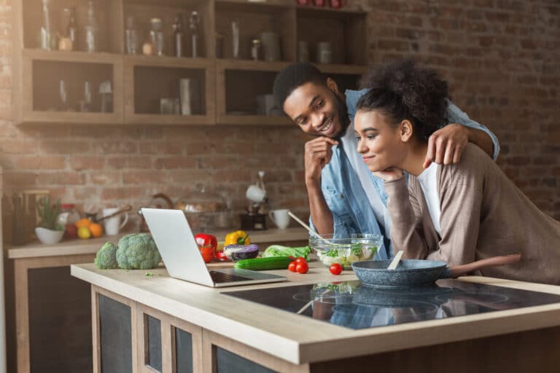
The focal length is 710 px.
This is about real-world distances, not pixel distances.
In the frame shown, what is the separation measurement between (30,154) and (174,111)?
0.91m

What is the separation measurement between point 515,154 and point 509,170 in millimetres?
151

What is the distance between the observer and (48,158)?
4.38 meters

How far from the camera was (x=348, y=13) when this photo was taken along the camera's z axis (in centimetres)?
491

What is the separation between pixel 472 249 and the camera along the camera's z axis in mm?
2064

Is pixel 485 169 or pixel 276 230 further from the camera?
pixel 276 230

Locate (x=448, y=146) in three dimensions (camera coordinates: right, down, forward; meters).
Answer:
(0.50, -0.12, 2.14)

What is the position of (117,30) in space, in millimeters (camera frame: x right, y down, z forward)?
(-975, -940, 4277)

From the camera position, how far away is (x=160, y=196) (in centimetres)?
456

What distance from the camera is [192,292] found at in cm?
191

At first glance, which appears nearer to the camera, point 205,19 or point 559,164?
point 205,19

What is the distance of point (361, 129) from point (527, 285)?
2.67 feet

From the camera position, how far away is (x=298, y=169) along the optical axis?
508 centimetres

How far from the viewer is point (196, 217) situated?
444 cm

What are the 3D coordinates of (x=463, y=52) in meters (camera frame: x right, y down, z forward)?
(1.44, -1.05, 5.61)

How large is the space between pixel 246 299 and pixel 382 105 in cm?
96

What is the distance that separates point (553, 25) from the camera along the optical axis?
597cm

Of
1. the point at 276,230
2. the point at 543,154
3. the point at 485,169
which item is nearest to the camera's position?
the point at 485,169

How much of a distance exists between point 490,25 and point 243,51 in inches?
84.3

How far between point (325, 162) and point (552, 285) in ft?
4.31

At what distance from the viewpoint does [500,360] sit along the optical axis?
1536 millimetres

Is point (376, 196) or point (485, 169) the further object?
point (376, 196)

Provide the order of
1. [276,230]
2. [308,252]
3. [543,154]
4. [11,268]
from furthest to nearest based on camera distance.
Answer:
[543,154] > [276,230] > [11,268] > [308,252]
